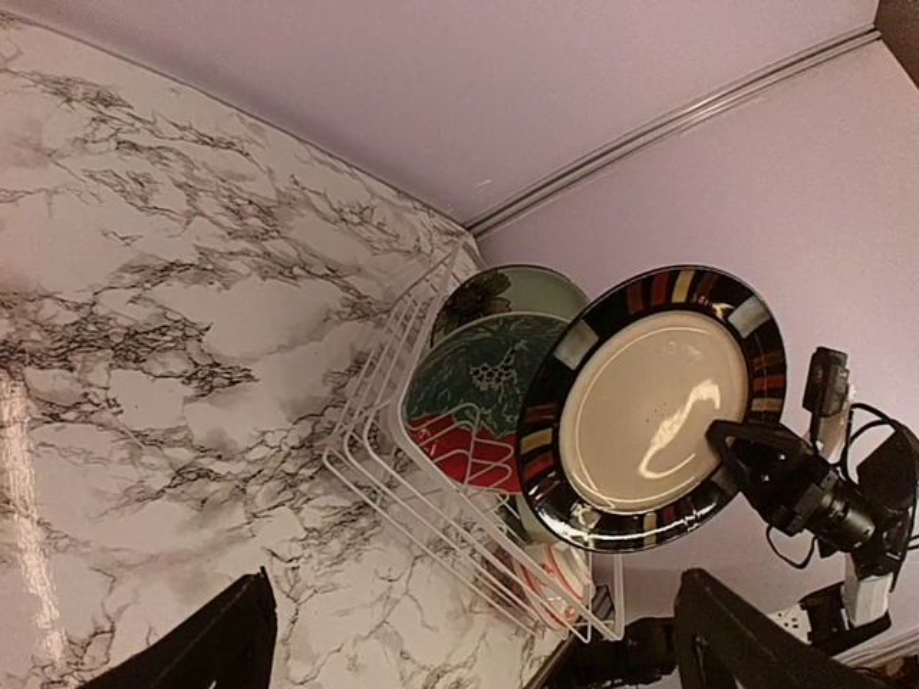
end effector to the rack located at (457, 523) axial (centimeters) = 32
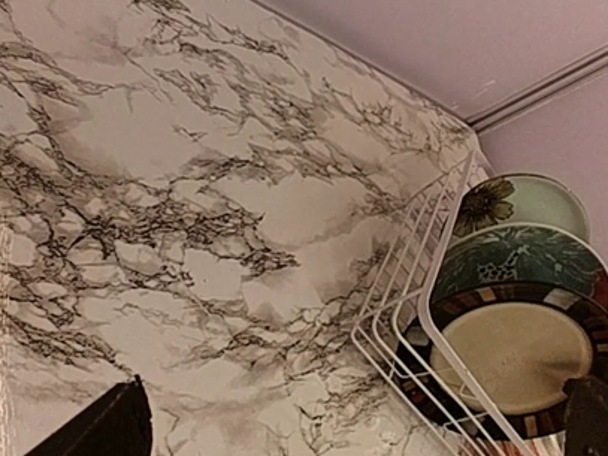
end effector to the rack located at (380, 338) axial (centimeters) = 31
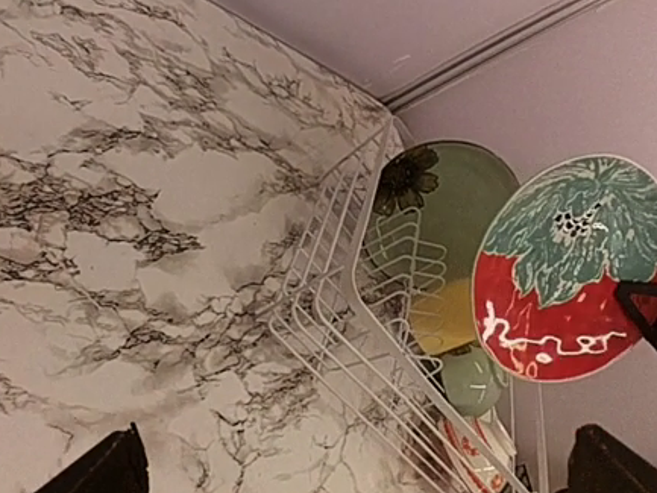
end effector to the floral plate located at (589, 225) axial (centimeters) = 31
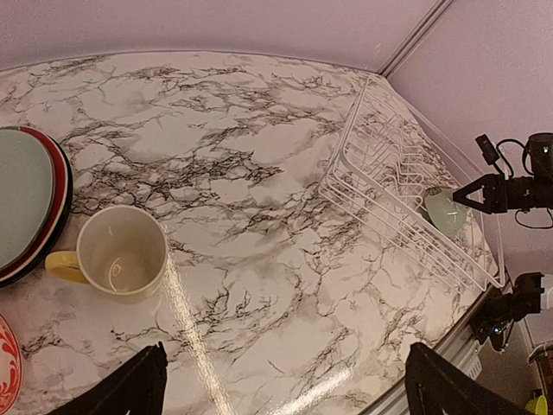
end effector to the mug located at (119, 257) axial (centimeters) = 19
